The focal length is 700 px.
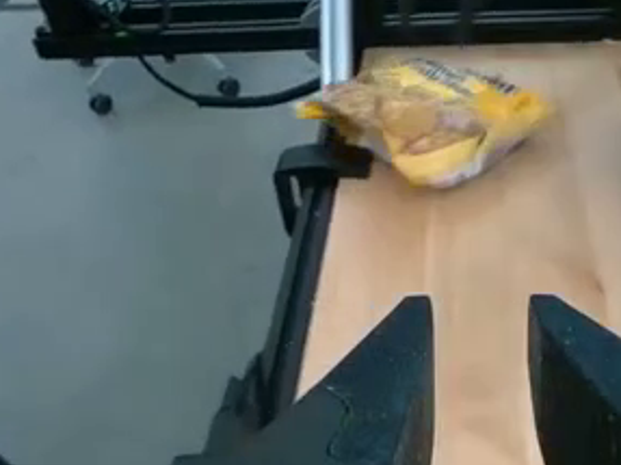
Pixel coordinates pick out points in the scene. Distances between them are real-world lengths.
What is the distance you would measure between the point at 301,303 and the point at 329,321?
2.0 cm

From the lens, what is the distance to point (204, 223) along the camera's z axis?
5.454 feet

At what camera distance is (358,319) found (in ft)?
1.178

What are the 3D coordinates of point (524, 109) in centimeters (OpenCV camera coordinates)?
(13.8, -7.9, 43.3)

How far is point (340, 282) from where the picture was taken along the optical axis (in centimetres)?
38.1

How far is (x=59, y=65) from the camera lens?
2.381m

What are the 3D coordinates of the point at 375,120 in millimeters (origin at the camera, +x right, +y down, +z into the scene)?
(41, -70, 433)

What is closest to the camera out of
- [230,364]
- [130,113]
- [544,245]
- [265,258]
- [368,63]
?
[544,245]

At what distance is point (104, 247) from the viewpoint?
64.80 inches

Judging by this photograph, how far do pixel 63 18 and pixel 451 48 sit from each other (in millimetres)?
319

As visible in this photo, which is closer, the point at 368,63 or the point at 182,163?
the point at 368,63

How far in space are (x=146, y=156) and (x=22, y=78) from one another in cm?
70.0

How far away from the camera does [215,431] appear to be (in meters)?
0.275

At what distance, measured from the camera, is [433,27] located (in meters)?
0.557

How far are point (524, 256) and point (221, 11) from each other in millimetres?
377

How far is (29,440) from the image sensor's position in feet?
4.234

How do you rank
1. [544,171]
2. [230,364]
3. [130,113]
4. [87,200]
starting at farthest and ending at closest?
[130,113], [87,200], [230,364], [544,171]

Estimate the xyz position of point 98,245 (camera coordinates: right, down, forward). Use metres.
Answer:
(-0.460, 0.026, 1.656)

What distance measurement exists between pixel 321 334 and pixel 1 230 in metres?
1.565

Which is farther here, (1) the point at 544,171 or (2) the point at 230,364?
(2) the point at 230,364

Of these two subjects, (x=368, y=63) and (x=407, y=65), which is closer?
(x=407, y=65)

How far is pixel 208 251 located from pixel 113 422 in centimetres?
43.0

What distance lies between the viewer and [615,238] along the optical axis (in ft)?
1.218
